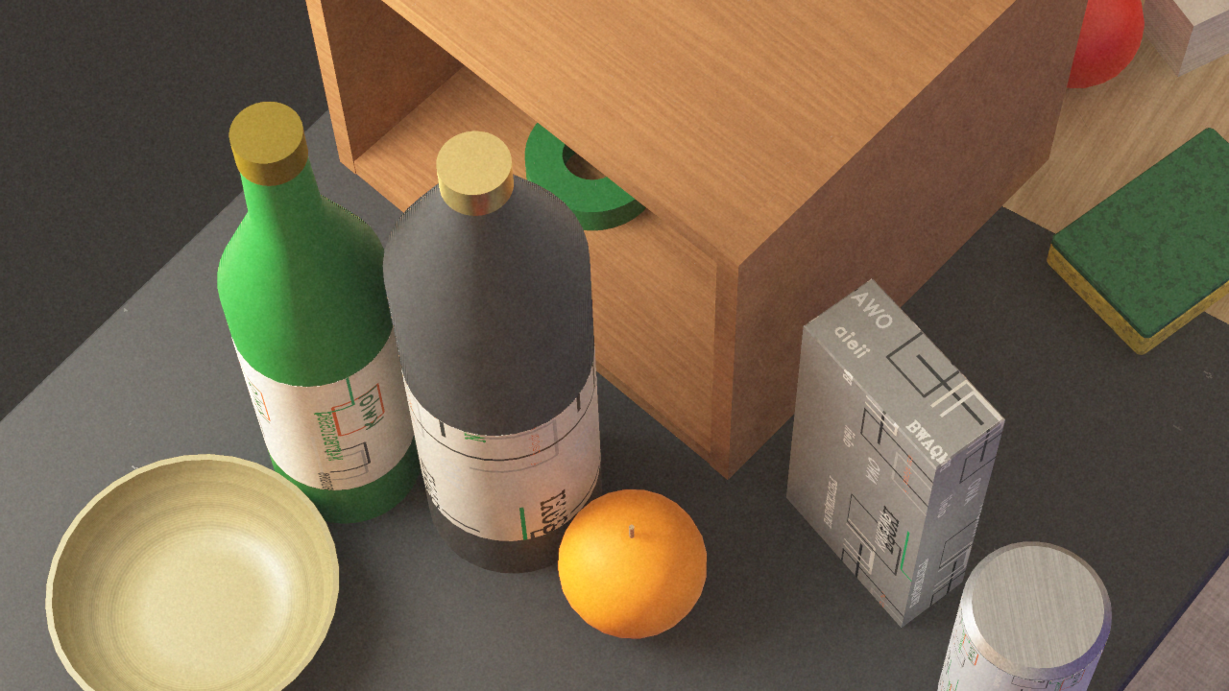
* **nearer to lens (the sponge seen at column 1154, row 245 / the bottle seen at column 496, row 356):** bottle
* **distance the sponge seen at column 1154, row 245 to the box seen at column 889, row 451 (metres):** 0.27
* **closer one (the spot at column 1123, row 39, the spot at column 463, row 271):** spot at column 463, row 271
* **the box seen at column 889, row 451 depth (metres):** 1.11
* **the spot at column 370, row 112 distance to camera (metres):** 1.33
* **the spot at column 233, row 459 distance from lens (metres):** 1.25
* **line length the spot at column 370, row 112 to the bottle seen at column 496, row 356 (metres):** 0.32
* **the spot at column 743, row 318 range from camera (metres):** 1.13
